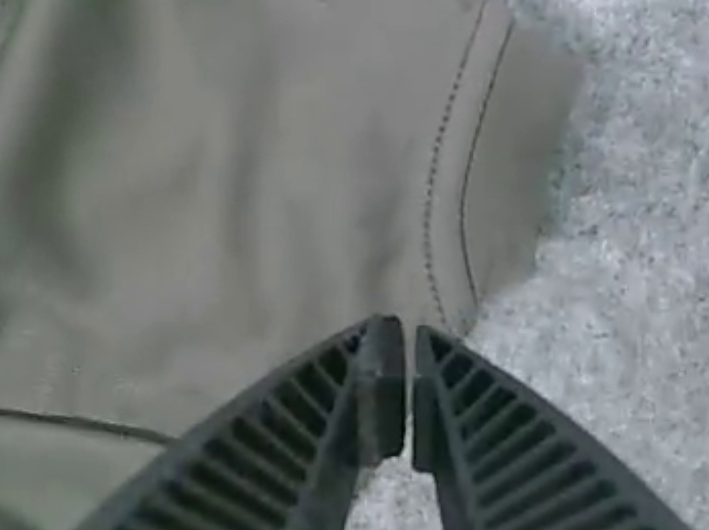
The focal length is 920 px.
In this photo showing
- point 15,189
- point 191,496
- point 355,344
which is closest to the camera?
point 191,496

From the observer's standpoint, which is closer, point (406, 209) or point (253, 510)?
point (253, 510)

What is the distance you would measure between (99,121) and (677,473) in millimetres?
167

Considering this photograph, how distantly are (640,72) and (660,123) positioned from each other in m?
0.014

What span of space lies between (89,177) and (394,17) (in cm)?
7.9

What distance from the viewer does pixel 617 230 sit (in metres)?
0.225

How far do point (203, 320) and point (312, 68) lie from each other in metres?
0.064

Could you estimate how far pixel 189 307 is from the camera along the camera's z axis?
0.223m

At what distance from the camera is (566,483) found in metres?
0.100

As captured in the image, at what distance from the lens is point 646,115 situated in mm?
221

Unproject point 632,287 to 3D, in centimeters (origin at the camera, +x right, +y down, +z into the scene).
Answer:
(7.0, 0.6, 22.8)

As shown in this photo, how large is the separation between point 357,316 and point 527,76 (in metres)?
0.071

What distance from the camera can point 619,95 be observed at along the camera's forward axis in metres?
0.220

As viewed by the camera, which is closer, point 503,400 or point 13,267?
point 503,400

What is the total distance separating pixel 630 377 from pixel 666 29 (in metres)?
0.088

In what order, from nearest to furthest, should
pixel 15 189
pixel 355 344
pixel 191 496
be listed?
pixel 191 496 < pixel 355 344 < pixel 15 189

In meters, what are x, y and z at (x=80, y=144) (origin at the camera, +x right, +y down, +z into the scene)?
(-0.061, -0.028, 0.217)

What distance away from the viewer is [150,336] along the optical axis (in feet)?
0.735

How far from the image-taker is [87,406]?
22.7 cm

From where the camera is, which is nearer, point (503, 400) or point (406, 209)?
point (503, 400)

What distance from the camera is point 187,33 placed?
0.704ft

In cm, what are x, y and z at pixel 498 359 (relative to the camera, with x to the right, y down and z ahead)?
(3.6, 2.4, 22.9)

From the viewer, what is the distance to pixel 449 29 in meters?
0.217
